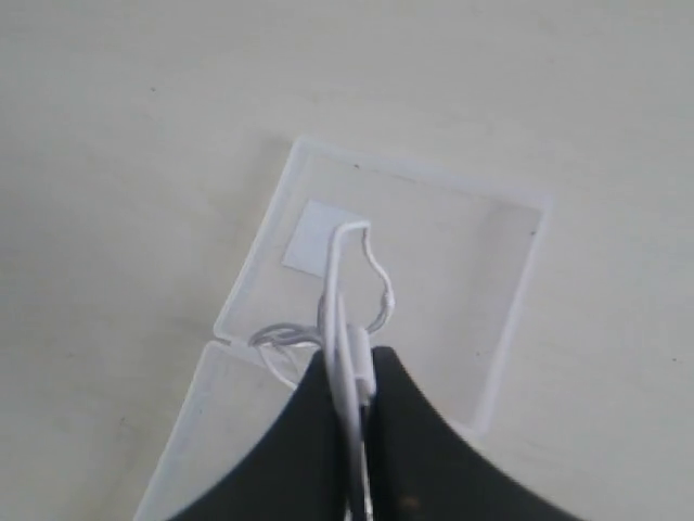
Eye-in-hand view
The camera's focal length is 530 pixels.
small white sticker pixel: column 309, row 238
estimated depth of the spot at column 55, row 238: 26.0 centimetres
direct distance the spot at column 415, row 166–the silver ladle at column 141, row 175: Can't see any silver ladle
